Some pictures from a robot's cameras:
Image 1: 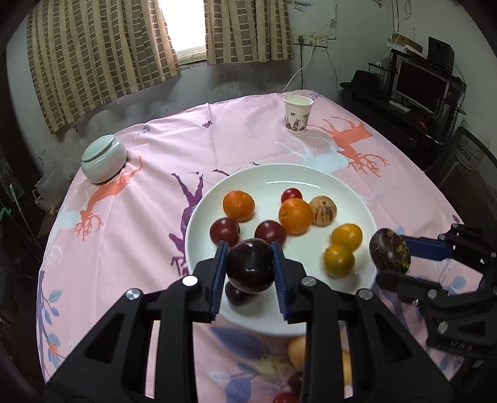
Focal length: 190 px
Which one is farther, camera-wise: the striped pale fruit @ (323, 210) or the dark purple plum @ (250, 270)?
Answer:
the striped pale fruit
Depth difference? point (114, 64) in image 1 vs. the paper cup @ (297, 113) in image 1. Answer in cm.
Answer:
19.1 centimetres
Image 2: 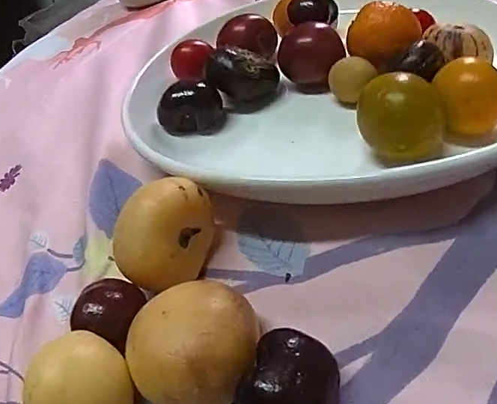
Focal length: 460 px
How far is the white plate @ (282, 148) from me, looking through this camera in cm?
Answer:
23.0 centimetres
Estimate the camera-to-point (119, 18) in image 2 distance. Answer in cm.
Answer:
59.0 centimetres
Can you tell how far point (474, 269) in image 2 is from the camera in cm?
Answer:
15.3 centimetres
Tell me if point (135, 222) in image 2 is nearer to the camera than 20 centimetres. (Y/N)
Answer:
Y
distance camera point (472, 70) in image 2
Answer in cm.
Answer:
18.4 centimetres
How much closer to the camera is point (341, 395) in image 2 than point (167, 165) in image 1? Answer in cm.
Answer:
25.6 centimetres
